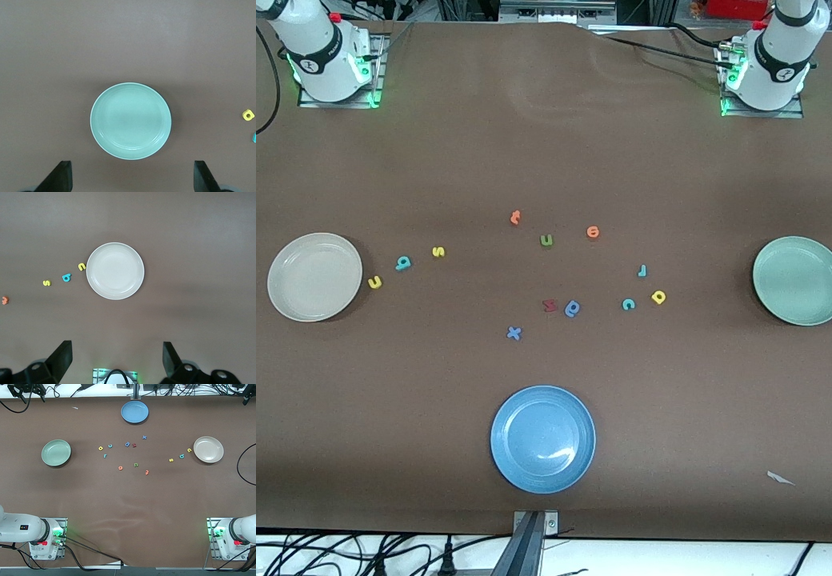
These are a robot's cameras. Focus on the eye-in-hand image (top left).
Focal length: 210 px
distance from camera to the green plate seen at (131, 121)? Use a full sentence. Answer: The distance from the camera to the green plate seen at (131, 121) comes out to 0.530 metres.
From the camera's point of view, is the spot at (46, 148) more than 0.26 metres away? Reply YES or NO. Answer: YES.
how far is it the green plate seen at (131, 121) to the spot at (189, 71)
Use a full sentence. Answer: Going straight from the green plate seen at (131, 121) to the spot at (189, 71) covers 0.190 metres.
What distance separates the spot at (21, 83) from the camera? Use a full sentence. Answer: The range from the camera to the spot at (21, 83) is 0.540 metres.
What's the z-distance of the spot at (189, 71) from the camera? Use a full sentence. Answer: The range from the camera to the spot at (189, 71) is 0.492 metres.
depth of the spot at (200, 7)
Use a full sentence. Answer: The spot at (200, 7) has a depth from the camera of 0.456 metres.
